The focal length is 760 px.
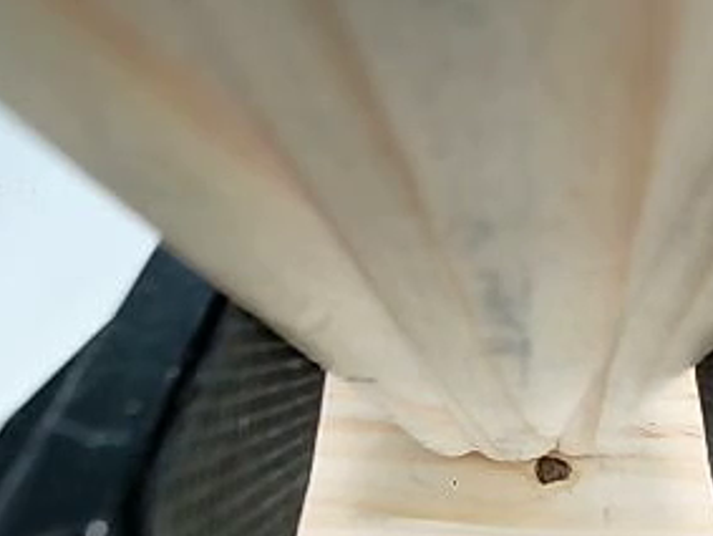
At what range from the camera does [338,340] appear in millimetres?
74

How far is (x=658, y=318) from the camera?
6.4 centimetres

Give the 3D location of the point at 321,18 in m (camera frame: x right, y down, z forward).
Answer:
(-0.002, -0.015, 0.046)

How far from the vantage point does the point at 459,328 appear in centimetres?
6.8

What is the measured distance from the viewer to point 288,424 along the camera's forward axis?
0.268 feet

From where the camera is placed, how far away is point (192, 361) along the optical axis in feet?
0.22

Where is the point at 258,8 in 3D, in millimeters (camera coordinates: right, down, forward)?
(-6, -16, 47)

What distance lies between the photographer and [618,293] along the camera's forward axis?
0.06 meters

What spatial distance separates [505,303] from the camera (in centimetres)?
6.4

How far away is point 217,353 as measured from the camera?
0.07m

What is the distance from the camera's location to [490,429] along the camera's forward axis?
95 mm
